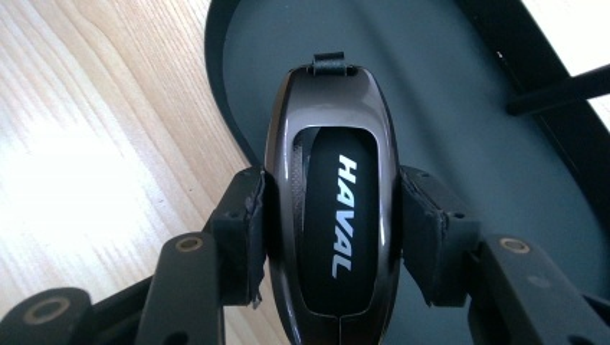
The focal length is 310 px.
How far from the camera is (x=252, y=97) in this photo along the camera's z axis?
18.2 cm

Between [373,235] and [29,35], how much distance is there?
0.751 feet

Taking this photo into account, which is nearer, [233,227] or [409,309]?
[233,227]

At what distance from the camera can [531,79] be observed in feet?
0.559

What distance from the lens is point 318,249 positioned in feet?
0.269

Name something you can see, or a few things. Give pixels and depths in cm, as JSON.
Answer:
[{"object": "key fob", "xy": [331, 194], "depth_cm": 8.3}]

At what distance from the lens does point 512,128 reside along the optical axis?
18.1 cm

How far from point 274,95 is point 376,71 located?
0.200 ft

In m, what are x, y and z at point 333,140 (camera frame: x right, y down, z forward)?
(0.008, -0.009, 0.083)

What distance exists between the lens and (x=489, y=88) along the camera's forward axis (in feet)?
0.593

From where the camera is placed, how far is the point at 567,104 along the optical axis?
16.0 cm

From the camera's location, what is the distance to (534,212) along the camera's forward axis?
0.180 m

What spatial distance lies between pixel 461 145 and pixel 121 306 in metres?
0.179

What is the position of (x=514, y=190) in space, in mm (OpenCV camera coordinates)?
(122, 11, 180)

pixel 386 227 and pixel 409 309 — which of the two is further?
pixel 409 309

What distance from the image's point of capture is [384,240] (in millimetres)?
82

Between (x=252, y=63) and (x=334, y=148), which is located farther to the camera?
(x=252, y=63)

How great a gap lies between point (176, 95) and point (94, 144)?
0.056m
